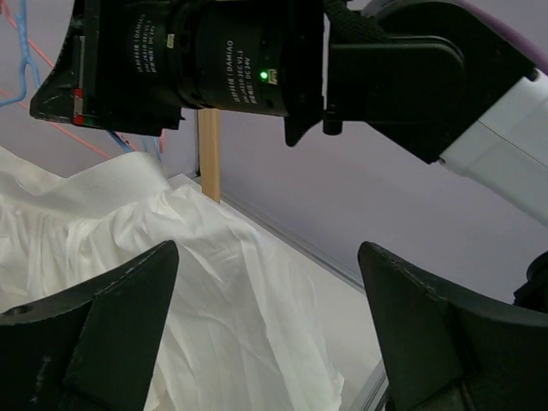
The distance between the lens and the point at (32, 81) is 23 inches.
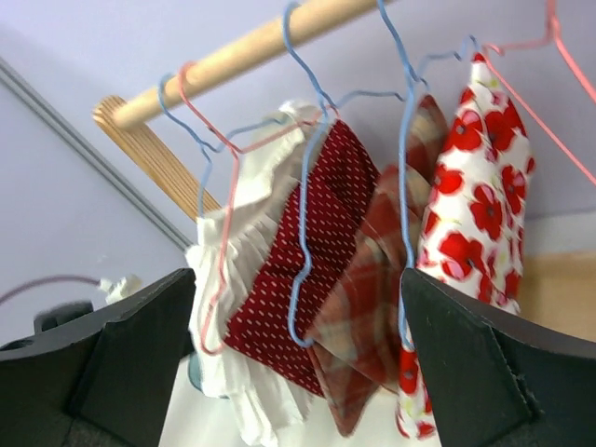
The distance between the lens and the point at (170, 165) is 20 inches.
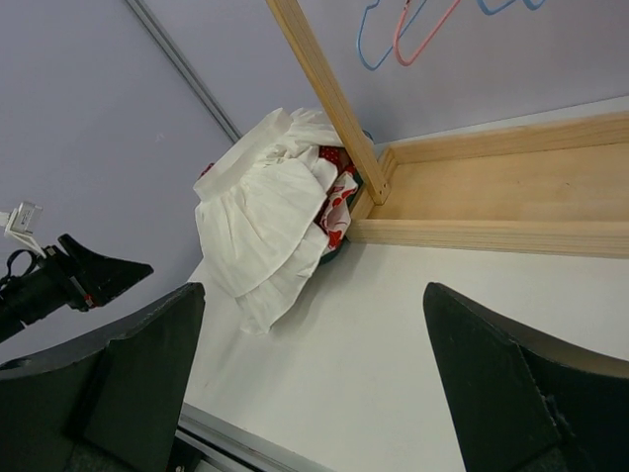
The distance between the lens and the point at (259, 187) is 26 inches.
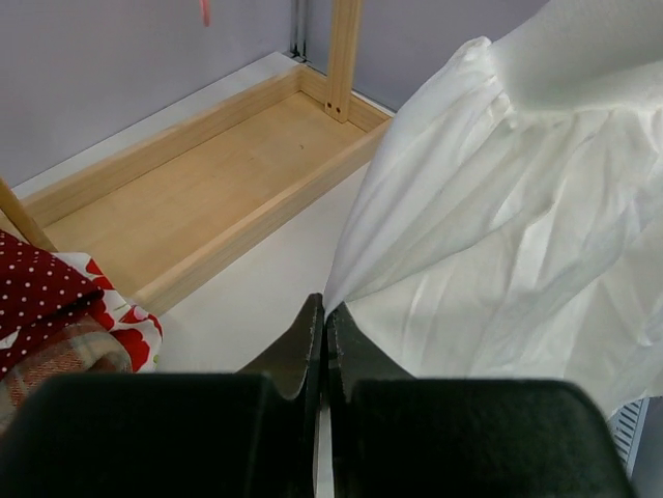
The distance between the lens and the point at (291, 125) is 29 inches.
